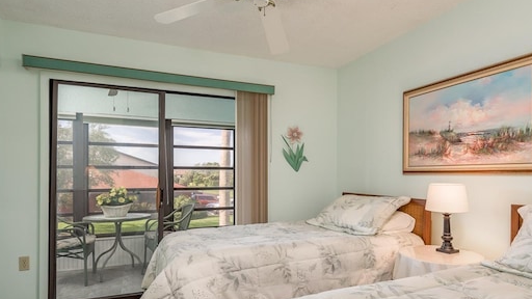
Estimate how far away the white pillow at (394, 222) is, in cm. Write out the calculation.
Endpoints: (379, 231), (413, 229)
Real span ≈ 28.2 cm
Span in the image = √((413 − 379)² + (231 − 229)²) = 34 px
Focal length ≈ 330 px
Distance = focal length × real span / span in the image = 330 × 28.2 / 34 = 273.7 cm
